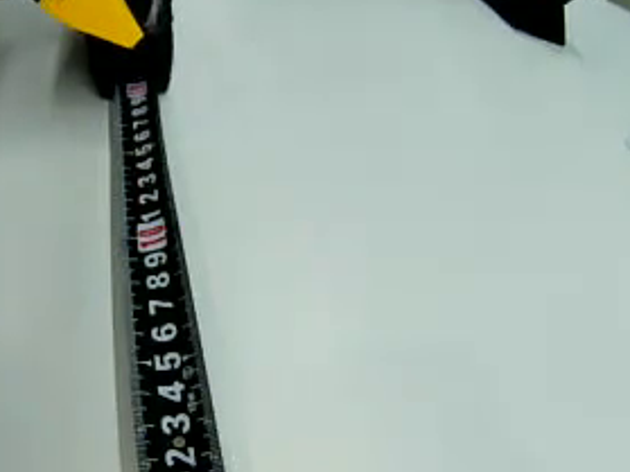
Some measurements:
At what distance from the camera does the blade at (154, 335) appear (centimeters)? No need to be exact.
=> It's roughly 14cm from the lens.
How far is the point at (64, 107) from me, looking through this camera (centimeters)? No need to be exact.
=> 22cm or so.
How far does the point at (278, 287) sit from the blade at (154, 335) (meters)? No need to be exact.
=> It's about 0.05m.
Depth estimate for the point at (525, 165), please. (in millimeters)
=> Maybe 263mm.
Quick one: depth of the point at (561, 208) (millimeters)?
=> About 248mm.
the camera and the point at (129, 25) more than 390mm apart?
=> no
